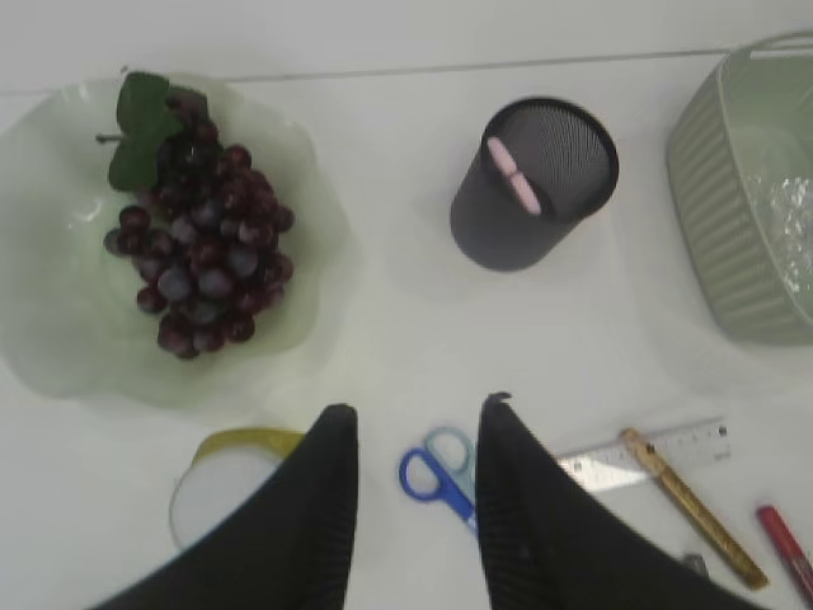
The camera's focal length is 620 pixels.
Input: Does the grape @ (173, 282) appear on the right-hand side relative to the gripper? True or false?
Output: false
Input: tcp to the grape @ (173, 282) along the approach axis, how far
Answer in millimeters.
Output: 221
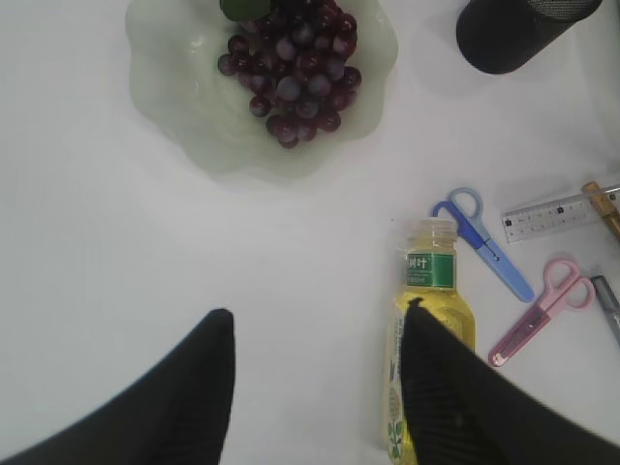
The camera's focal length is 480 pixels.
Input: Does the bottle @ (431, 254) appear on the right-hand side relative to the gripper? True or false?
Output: true
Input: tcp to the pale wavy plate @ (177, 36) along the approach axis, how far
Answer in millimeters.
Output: 346
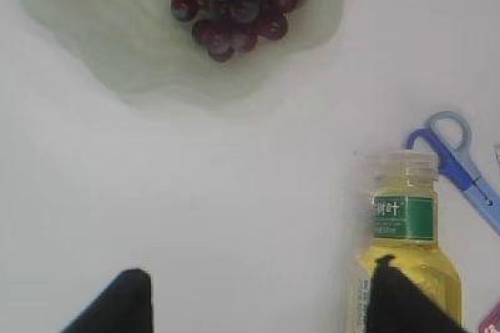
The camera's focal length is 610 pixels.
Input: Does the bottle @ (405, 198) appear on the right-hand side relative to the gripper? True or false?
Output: true
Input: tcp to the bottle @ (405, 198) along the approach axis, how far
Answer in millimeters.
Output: 257
